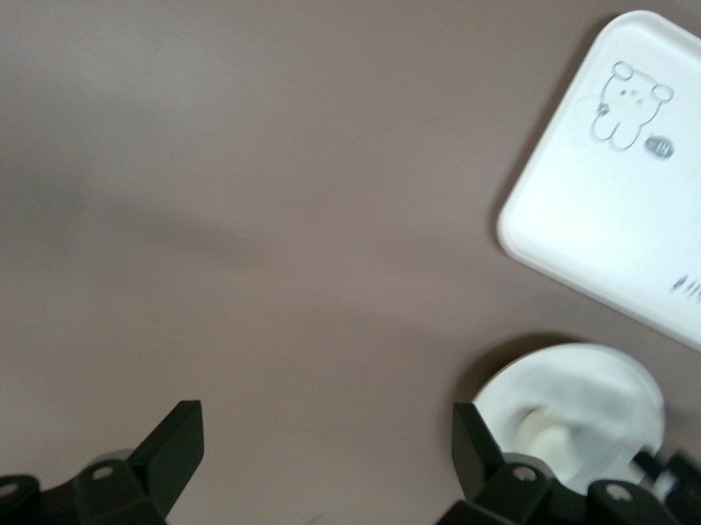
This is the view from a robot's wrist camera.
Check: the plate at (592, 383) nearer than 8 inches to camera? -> nope
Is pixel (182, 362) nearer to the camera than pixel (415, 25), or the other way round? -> Looking at pixel (415, 25) and pixel (182, 362), the camera sits closer to pixel (415, 25).
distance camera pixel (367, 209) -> The depth of pixel (367, 209) is 14.7 inches.
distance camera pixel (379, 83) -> Along the camera's viewing axis, pixel (379, 83) is 13.8 inches out.
